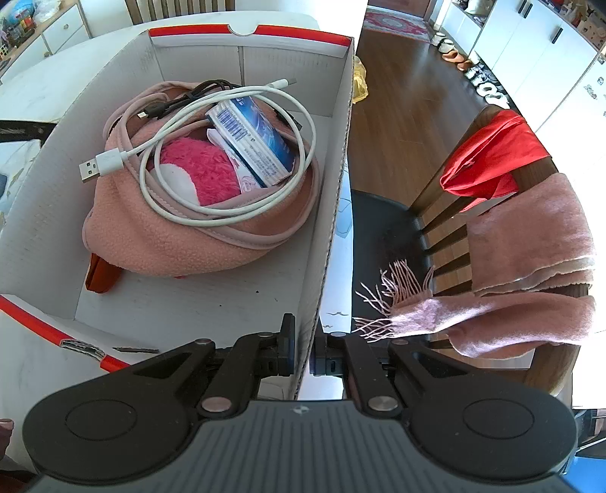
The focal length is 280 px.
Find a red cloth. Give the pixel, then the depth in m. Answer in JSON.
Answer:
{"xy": [488, 159], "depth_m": 0.344}

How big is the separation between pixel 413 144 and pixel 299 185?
4.169 feet

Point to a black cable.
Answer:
[177, 102]

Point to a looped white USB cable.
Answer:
(227,212)

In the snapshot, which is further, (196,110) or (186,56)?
(186,56)

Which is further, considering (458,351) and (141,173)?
(458,351)

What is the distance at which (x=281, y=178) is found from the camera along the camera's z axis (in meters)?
0.197

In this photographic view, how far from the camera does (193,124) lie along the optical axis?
0.172 metres

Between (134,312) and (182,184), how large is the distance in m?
0.117

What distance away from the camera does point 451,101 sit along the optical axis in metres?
1.435

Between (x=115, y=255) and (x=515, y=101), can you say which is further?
(x=515, y=101)

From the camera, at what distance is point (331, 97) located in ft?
0.813

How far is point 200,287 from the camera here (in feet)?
0.677

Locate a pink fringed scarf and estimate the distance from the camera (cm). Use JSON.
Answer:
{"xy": [522, 265], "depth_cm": 30.0}

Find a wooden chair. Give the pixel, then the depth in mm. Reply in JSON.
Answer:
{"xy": [430, 194], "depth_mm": 523}

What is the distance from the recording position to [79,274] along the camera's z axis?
190 millimetres

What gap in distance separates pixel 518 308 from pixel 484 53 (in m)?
2.329

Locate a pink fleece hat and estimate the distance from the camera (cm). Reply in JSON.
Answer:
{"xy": [181, 242], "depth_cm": 14.7}

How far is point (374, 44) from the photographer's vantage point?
5.243 feet

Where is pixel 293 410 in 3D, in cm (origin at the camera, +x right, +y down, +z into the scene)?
(-0.2, 3.4, 5.5)

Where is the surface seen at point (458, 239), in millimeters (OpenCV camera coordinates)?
(306, -31, 488)

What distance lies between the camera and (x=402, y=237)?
567 millimetres

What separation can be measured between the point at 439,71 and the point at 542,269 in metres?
2.020
